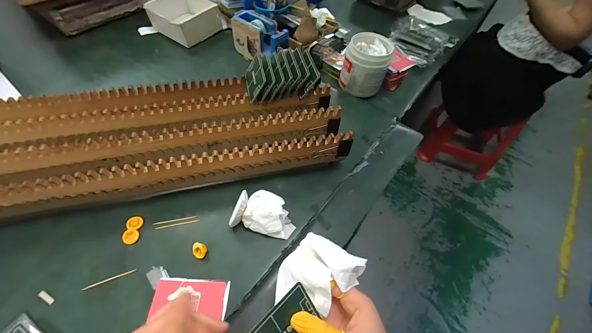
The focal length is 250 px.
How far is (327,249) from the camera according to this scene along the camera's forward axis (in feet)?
0.860

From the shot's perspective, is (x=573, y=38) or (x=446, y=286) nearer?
(x=573, y=38)

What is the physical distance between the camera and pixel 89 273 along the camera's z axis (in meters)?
0.325

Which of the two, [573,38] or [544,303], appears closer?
[573,38]

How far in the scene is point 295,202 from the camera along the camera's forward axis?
0.398 meters

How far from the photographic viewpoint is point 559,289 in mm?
1015

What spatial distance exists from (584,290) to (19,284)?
1674 millimetres

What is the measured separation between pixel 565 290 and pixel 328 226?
4.162 feet

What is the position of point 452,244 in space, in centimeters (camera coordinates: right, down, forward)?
(69.6, 34.7, 113.3)

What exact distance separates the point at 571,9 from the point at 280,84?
0.934 metres

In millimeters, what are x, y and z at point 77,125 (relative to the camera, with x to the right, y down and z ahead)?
(-327, -61, 380)

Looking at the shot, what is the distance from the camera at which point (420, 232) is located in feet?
3.853

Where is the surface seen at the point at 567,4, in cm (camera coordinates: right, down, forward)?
(77.0, -46.0, 72.3)

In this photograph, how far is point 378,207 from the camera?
1.199 meters

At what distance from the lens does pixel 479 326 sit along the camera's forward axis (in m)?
0.974

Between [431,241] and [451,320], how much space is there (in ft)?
1.001

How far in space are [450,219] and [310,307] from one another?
117.4 centimetres

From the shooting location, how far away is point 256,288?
0.337 m

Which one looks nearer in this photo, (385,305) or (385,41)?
(385,41)

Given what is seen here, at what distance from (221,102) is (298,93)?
0.128 m

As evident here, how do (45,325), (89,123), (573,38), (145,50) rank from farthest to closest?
1. (573,38)
2. (145,50)
3. (89,123)
4. (45,325)

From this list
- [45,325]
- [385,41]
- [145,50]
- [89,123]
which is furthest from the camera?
[145,50]

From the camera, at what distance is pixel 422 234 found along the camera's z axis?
45.97 inches
